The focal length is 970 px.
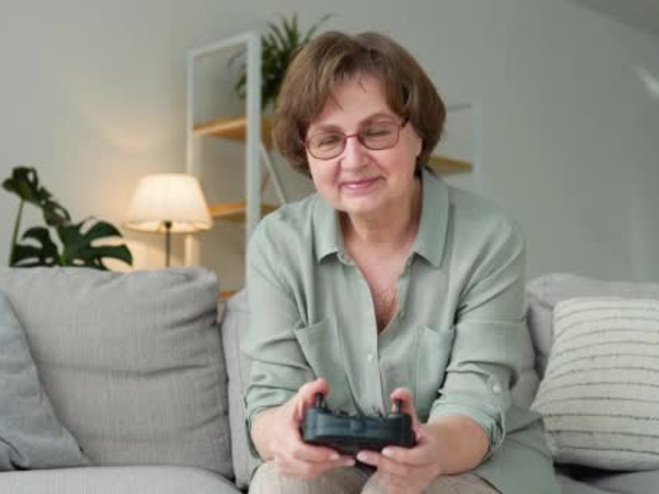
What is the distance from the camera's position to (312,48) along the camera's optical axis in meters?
1.33

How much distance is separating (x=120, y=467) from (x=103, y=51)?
2403 mm

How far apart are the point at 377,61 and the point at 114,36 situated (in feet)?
8.72

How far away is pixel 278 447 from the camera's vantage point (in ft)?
3.53

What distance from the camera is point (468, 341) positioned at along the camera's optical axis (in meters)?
1.29

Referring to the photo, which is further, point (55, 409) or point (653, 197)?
point (653, 197)

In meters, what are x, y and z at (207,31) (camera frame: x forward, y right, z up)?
(4.06, -0.51, 0.91)

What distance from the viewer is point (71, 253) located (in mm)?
2626

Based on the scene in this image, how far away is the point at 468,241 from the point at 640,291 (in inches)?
34.9

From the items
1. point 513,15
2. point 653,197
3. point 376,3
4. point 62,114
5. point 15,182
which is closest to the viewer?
point 15,182

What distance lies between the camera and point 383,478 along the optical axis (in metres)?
1.10

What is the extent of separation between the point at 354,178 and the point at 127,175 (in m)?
2.63

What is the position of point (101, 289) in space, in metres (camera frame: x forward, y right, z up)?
(1.84, -0.43, -0.08)

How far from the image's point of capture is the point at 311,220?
1427 mm

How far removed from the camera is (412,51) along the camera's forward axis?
16.3 feet

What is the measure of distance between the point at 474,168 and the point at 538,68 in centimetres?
165

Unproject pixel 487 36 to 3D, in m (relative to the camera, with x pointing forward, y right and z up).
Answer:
(5.43, 0.87, 1.16)

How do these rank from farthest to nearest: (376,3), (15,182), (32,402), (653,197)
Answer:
(653,197) → (376,3) → (15,182) → (32,402)

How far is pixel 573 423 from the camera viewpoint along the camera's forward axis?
1.72 meters

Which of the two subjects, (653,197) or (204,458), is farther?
(653,197)

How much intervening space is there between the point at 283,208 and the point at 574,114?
491cm

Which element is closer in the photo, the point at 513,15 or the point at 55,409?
the point at 55,409

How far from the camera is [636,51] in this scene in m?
6.60
